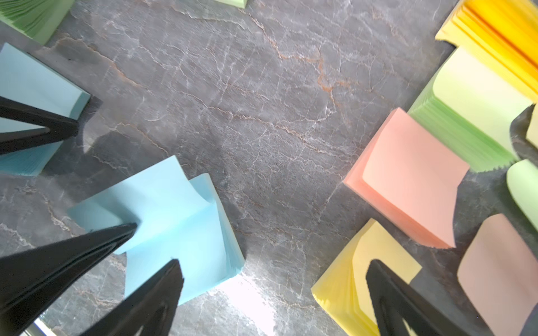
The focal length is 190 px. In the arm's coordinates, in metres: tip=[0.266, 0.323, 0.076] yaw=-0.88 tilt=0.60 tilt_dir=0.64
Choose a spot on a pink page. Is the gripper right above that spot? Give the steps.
Pink page: at (497, 271)
Spot straight below the gripper: (272, 238)
Gap right in the picture ≈ 0.194 m
Gap up in the picture ≈ -0.026 m
Picture right, in the arm's axes = (cos(yaw), sin(yaw)) = (cos(-0.88), sin(-0.88)) = (0.637, -0.771)
Picture up, in the arm's axes = (-sin(yaw), cos(yaw)) = (0.771, 0.637)
Move = gap right * picture right + gap up * picture up = 0.194 * (0.637, -0.771) + (-0.026) * (0.771, 0.637) = (0.104, -0.166) m
Target = tip + move = (0.266, 0.323) + (0.104, -0.166) = (0.370, 0.157) m
Distance to move = sqrt(0.104^2 + (-0.166)^2) = 0.196 m
Lined up (within 0.02 m)? 0.196 >= 0.02, so no
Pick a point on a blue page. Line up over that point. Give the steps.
Blue page: at (154, 200)
Spot straight below the gripper: (272, 238)
Gap right in the picture ≈ -0.086 m
Gap up in the picture ≈ 0.031 m
Picture right, in the arm's axes = (cos(yaw), sin(yaw)) = (cos(-0.88), sin(-0.88)) = (0.637, -0.771)
Picture up, in the arm's axes = (-sin(yaw), cos(yaw)) = (0.771, 0.637)
Move = gap right * picture right + gap up * picture up = -0.086 * (0.637, -0.771) + 0.031 * (0.771, 0.637) = (-0.031, 0.086) m
Target = tip + move = (0.266, 0.323) + (-0.031, 0.086) = (0.235, 0.409) m
Distance to move = sqrt((-0.031)^2 + 0.086^2) = 0.091 m
Already lined up (within 0.02 m)? 0.091 >= 0.02, so no
